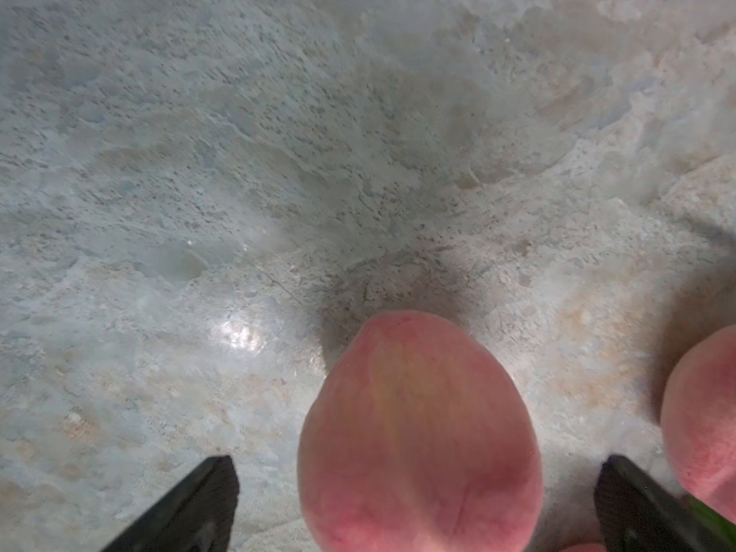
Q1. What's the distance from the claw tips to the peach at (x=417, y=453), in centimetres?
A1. 0.7

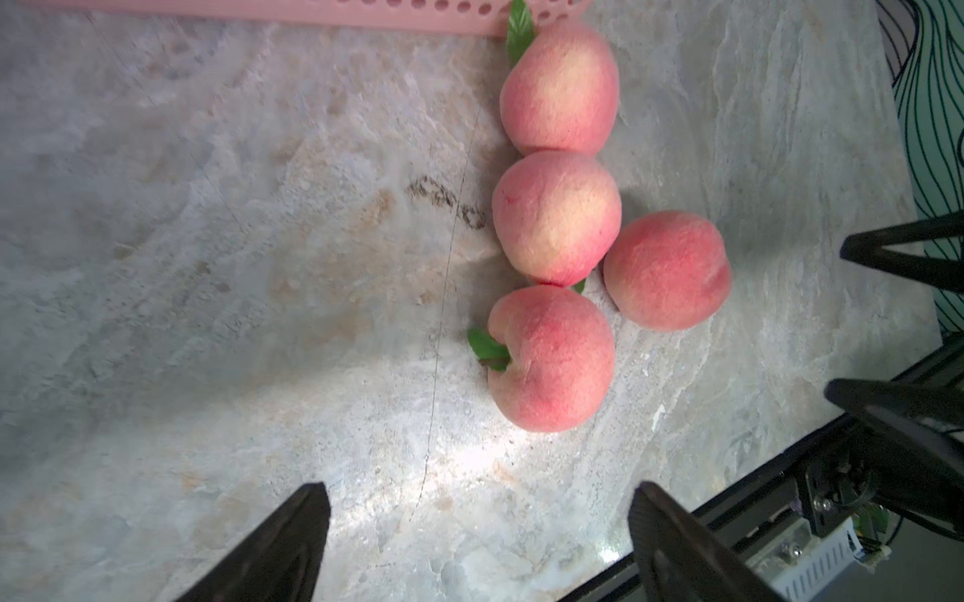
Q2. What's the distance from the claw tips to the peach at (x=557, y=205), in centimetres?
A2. 13.8

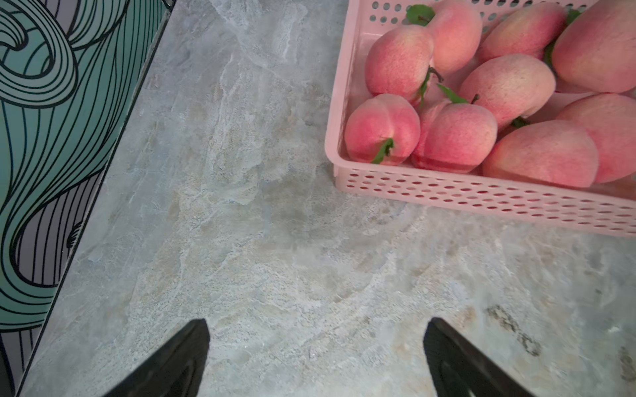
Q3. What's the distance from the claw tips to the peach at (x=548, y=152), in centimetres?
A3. 23.8

